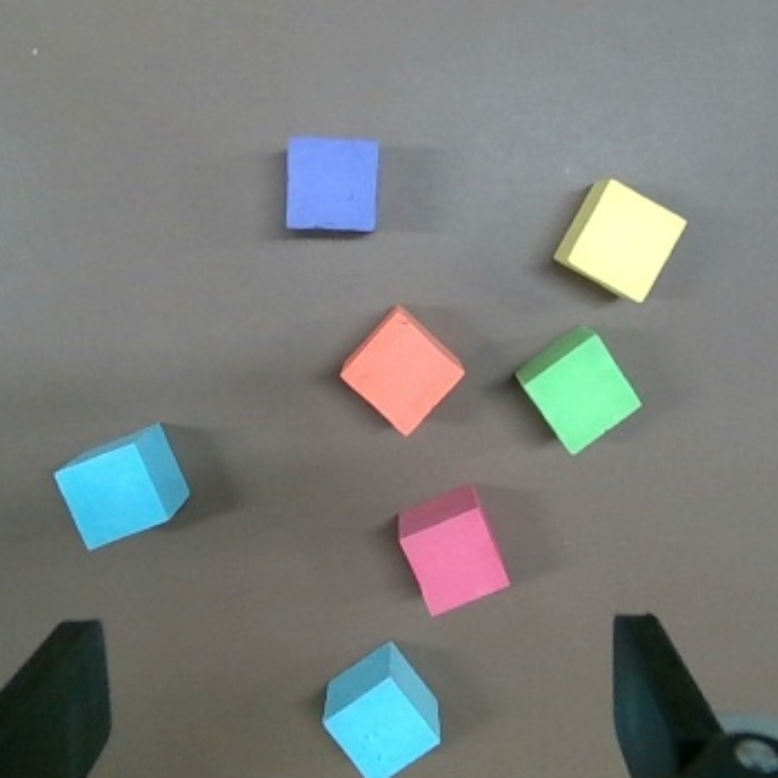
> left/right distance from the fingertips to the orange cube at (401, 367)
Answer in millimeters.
Right by 3 mm.
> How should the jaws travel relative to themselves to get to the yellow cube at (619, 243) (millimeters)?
Right by 146 mm, up by 60 mm, forward by 408 mm.
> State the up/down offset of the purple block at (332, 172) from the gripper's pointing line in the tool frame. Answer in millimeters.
Up by 106 mm.
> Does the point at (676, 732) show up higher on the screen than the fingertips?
No.
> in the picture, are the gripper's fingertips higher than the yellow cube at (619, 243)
No.
